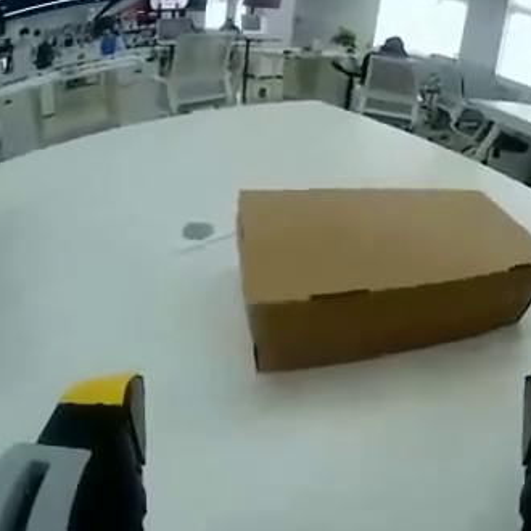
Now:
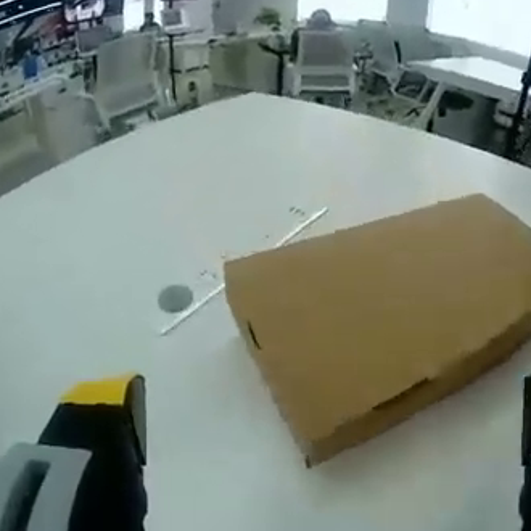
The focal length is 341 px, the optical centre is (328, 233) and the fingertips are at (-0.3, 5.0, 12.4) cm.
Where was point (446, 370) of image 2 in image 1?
[390, 290]
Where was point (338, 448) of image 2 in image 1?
[301, 361]
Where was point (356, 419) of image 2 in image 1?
[297, 303]
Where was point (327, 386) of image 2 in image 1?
[285, 275]
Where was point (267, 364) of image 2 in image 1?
[246, 254]
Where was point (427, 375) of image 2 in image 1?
[369, 288]
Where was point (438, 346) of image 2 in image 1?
[391, 273]
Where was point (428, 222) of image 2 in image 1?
[420, 199]
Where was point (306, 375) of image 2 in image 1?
[273, 265]
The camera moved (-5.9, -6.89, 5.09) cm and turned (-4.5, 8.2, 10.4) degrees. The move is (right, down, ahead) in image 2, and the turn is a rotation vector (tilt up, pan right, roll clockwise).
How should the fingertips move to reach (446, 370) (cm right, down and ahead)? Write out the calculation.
In image 1: (390, 290)
Lens distortion: too large to triangulate
Estimated depth ≈ 19.4 cm
Right of the camera ≈ 7.5 cm
Down from the camera ≈ 8.7 cm
Offset = (right, down, depth) − fingertips = (7.5, 8.7, 19.4) − (-0.3, 5.0, 12.4) = (7.8, 3.7, 7.0) cm
Between the fingers? no
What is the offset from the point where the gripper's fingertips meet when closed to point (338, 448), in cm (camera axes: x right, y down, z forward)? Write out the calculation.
In image 1: (301, 361)
Lens distortion: too large to triangulate
Estimated depth ≈ 20.2 cm
Right of the camera ≈ 0.7 cm
Down from the camera ≈ 14.9 cm
Offset = (right, down, depth) − fingertips = (0.7, 14.9, 20.2) − (-0.3, 5.0, 12.4) = (1.0, 9.9, 7.8) cm
Between the fingers? no
